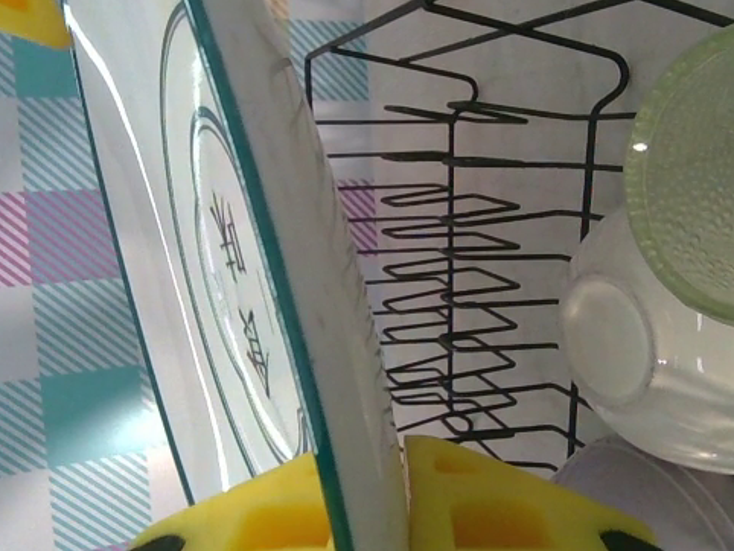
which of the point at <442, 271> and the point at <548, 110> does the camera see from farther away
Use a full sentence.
Between the point at <442, 271> and the point at <548, 110>, the one lying at greater depth is the point at <442, 271>.
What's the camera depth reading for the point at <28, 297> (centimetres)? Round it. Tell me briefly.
The point at <28, 297> sits 57 centimetres from the camera.
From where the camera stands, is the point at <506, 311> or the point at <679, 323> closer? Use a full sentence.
Looking at the point at <506, 311> and the point at <679, 323>, what sits nearer the lens is the point at <679, 323>.
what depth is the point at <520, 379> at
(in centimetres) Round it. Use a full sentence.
Measured from the camera, the point at <520, 379> is 42 centimetres away.
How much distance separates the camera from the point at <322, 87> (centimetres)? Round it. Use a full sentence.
The point at <322, 87> appears at a camera distance of 65 centimetres.
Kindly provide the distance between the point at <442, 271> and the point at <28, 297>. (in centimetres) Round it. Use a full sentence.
The distance separating the point at <442, 271> and the point at <28, 297> is roughly 39 centimetres.
